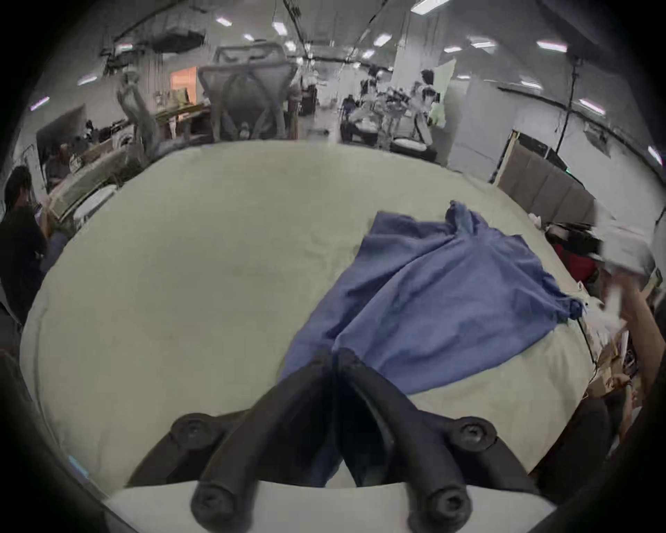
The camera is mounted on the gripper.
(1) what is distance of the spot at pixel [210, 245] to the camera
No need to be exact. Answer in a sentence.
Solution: The spot at pixel [210, 245] lies at roughly 11 inches from the camera.
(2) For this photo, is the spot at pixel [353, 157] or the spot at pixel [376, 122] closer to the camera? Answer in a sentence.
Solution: In the comparison between the spot at pixel [353, 157] and the spot at pixel [376, 122], the closer to the camera is the spot at pixel [353, 157].
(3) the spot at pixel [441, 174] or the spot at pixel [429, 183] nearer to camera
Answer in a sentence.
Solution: In the depth comparison of the spot at pixel [441, 174] and the spot at pixel [429, 183], the closer one is the spot at pixel [429, 183].
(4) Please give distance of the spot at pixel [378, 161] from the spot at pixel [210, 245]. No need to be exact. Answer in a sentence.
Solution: The actual distance between the spot at pixel [378, 161] and the spot at pixel [210, 245] is close to 26 inches.
